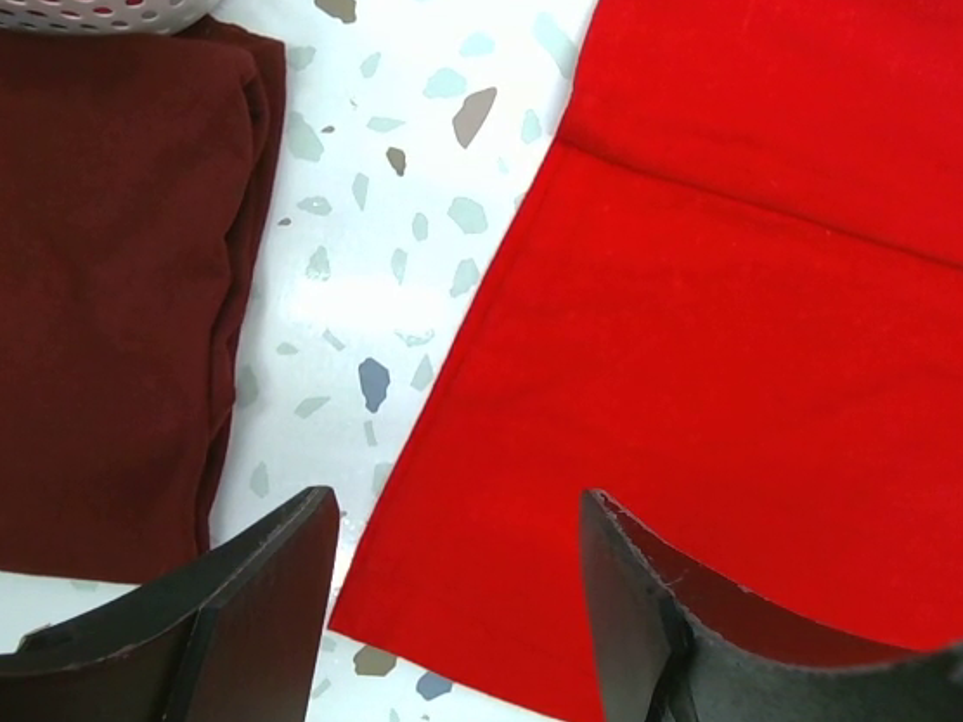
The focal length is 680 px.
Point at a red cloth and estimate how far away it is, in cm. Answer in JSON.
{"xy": [103, 170], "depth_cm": 25.4}
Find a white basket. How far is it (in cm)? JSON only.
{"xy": [37, 0], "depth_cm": 22.8}
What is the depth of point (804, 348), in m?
0.28
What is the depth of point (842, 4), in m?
0.27
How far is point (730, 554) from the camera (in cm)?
27.6
